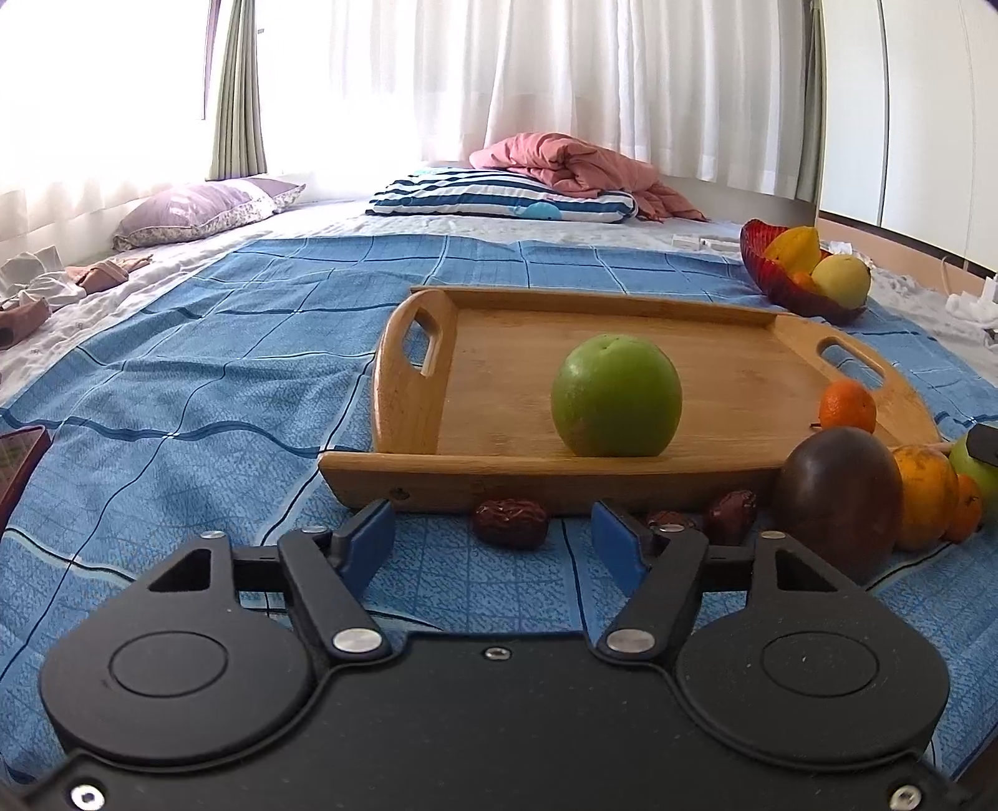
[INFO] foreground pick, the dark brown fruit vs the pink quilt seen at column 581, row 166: the dark brown fruit
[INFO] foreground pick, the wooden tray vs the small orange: the small orange
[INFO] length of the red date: 2.9cm
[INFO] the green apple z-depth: 18.0cm
